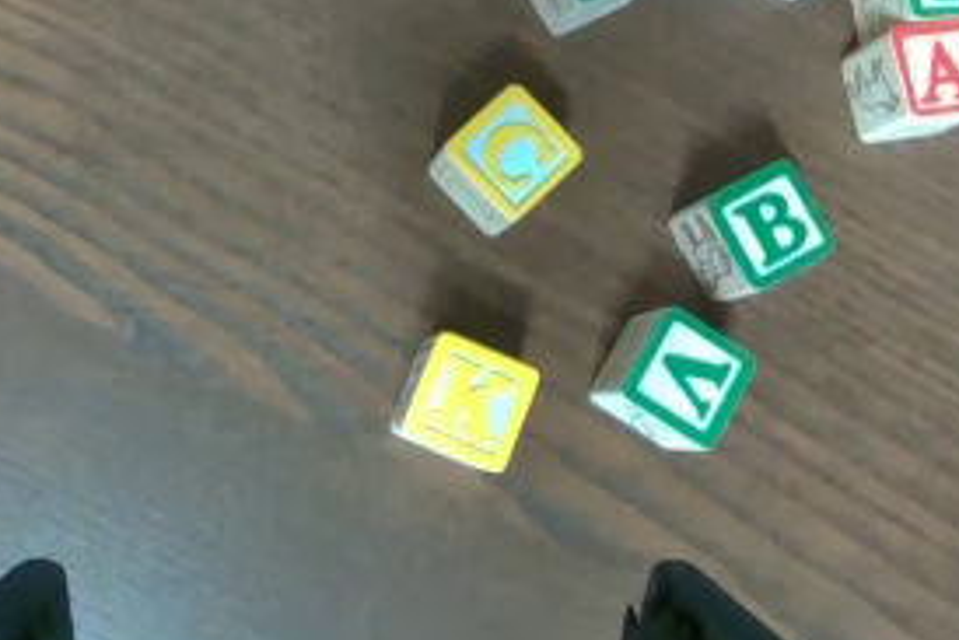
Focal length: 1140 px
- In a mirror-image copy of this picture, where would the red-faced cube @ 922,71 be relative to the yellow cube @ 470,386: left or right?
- Left
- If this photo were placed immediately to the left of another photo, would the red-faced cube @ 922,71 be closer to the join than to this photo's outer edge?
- Yes
